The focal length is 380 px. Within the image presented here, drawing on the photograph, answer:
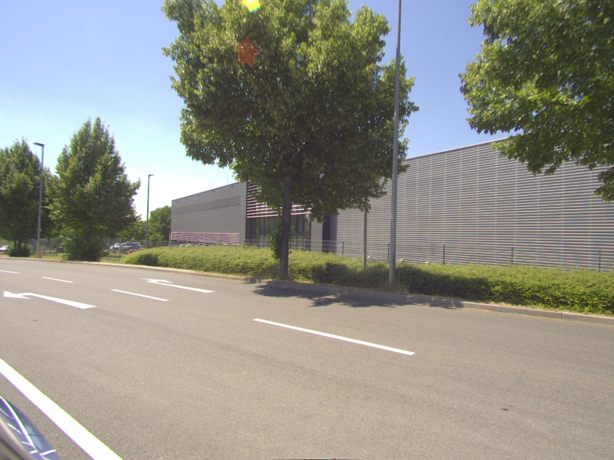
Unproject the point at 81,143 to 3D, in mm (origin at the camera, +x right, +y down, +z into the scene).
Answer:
(-14178, -5308, 24706)

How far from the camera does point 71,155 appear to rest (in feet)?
80.8

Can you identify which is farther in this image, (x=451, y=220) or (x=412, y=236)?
(x=412, y=236)

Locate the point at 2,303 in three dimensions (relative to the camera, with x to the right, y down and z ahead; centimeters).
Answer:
(-677, 159, 878)

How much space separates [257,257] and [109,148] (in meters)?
13.6

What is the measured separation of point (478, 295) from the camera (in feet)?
38.8

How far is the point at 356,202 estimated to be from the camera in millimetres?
12982

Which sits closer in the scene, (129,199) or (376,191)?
(376,191)

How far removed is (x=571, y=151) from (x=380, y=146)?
4.38 meters

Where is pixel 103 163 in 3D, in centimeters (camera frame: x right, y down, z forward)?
(-1232, -391, 2368)

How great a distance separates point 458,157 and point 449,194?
244 cm

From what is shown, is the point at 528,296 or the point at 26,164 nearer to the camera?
the point at 528,296

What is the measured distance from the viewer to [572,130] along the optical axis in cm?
789

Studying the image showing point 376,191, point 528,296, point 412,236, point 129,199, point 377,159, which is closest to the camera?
point 377,159

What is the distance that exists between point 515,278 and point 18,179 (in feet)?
123

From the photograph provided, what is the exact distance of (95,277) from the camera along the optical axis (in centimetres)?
1472

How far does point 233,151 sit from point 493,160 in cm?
1735

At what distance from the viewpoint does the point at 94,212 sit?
2330 cm

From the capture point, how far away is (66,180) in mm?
23027

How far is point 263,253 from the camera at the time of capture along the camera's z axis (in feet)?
66.5

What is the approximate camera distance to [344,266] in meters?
16.1

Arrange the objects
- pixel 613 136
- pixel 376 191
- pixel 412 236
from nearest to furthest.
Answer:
pixel 613 136 → pixel 376 191 → pixel 412 236

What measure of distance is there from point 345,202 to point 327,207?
2.42 ft
